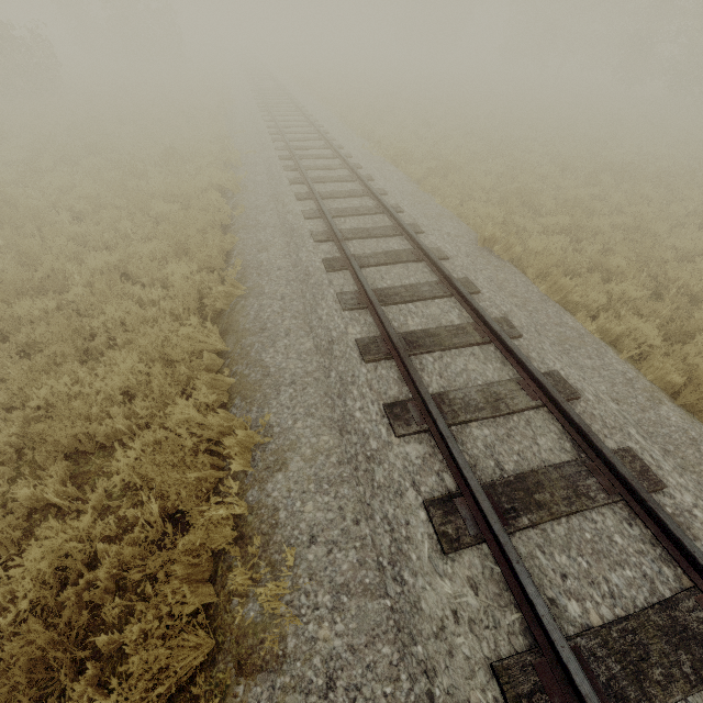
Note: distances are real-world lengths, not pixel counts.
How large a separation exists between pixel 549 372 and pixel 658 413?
141 centimetres

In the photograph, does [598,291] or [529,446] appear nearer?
[529,446]

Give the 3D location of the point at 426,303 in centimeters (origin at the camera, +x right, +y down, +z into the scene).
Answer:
(127, -80, 591)

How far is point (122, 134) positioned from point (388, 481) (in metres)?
18.1

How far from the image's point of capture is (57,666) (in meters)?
2.69

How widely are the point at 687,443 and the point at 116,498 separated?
22.1 feet

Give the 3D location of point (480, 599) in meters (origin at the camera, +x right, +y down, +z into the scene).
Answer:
(1.05, 2.02, 2.86)

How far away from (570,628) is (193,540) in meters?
3.21

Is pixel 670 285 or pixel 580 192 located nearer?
pixel 670 285

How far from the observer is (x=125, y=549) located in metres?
3.23

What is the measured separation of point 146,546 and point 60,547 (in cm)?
69

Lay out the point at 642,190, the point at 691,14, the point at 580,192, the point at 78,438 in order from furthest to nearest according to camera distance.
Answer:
the point at 691,14, the point at 642,190, the point at 580,192, the point at 78,438

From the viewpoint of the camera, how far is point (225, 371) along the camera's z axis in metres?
5.04

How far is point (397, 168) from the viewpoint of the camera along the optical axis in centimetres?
1234

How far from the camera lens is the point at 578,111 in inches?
896

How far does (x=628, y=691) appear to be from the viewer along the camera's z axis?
96.3 inches

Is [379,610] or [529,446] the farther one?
[529,446]

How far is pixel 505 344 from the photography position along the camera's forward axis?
4.91 meters

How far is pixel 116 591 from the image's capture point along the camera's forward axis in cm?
338

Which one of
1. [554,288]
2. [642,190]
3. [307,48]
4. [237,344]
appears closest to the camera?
[237,344]

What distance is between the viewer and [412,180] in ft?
37.5

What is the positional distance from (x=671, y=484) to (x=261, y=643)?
4250mm

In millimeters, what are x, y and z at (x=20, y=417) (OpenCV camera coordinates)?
(-4288, 860, 4551)
